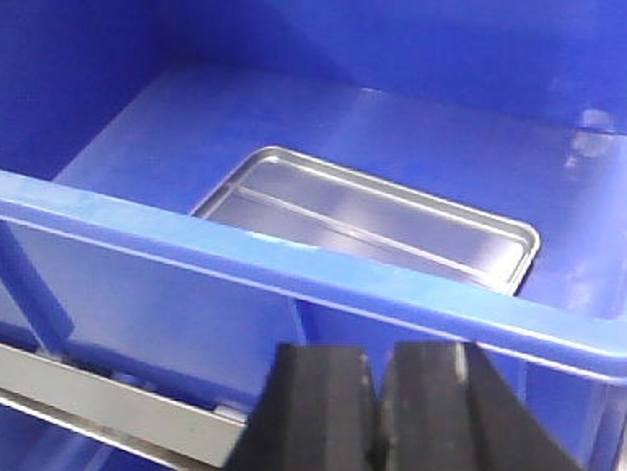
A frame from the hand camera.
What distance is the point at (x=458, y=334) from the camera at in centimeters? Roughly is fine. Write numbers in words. twenty-nine centimetres
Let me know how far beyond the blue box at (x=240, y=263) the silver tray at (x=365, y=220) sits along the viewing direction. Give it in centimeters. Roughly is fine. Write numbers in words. twenty-three centimetres
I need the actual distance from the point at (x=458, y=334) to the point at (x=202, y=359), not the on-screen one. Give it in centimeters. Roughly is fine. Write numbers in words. eighteen centimetres
